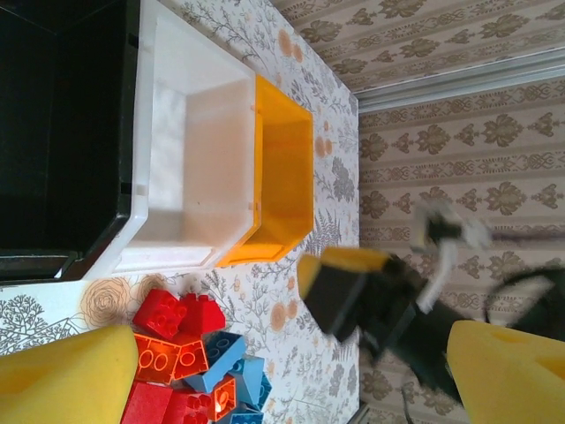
Query: If this photo were mirrored left to right, would the white container @ (195,90) end up on the right half?
Result: yes
Query: Of the right or left border of the picture, which does the black container @ (69,50) sit away from?
Result: right
Query: Which half of the photo would a careless crop have to discard to lose the white container @ (195,90), left or right?
Result: left
Query: Should the operator aim the camera further right or left to frame the black container @ (69,50) in the middle?
Result: left
